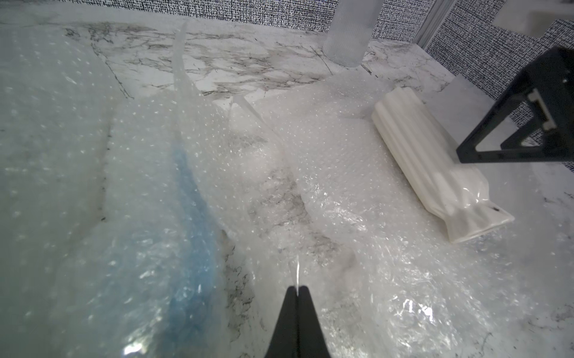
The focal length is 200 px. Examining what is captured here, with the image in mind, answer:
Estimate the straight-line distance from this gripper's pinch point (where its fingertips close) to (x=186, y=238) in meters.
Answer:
0.061

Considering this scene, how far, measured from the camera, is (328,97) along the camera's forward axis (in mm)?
323

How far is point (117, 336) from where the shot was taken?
0.078m

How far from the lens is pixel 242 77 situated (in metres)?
0.302

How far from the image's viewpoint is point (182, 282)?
93 millimetres

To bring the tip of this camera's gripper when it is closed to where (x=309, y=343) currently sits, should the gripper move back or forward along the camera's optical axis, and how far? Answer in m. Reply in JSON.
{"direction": "back", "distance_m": 0.033}

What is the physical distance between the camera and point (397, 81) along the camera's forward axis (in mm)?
417

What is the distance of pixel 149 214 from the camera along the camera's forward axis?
0.343 feet

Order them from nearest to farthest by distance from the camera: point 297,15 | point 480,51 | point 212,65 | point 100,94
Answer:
point 100,94
point 212,65
point 297,15
point 480,51

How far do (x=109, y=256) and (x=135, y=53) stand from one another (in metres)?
0.301

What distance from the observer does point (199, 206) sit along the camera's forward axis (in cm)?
12.3

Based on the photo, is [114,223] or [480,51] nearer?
[114,223]

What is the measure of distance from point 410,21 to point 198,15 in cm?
57.8

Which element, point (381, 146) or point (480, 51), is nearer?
point (381, 146)

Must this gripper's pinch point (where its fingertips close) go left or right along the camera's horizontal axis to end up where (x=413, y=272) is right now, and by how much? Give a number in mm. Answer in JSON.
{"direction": "right", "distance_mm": 112}

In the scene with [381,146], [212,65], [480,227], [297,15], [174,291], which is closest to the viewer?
[174,291]

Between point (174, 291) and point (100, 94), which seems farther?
point (100, 94)

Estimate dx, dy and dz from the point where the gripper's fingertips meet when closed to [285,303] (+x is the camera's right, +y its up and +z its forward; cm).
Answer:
(-0.3, 0.5, -1.4)

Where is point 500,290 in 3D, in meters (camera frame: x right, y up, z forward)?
(0.204, -0.100, 0.197)

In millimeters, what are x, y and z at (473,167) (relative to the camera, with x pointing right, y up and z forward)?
(186, 14, 208)

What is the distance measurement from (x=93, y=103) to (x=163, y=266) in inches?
5.64

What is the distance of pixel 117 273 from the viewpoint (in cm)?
8.8

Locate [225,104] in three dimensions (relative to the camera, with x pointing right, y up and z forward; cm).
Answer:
(-8.7, 9.5, 26.0)

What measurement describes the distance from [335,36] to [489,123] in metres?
0.322

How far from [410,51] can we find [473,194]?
1.664ft

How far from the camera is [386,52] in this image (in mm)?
495

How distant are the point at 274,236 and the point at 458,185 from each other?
0.613ft
